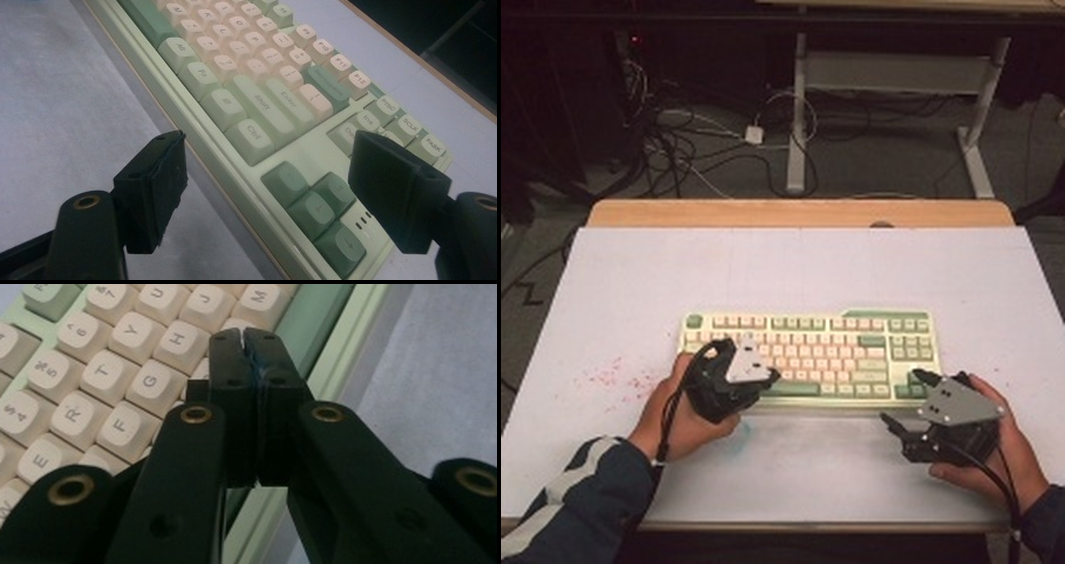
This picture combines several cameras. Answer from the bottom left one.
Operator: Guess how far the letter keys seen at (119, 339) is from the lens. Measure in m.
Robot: 0.179
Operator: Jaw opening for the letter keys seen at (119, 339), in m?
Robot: 0.022
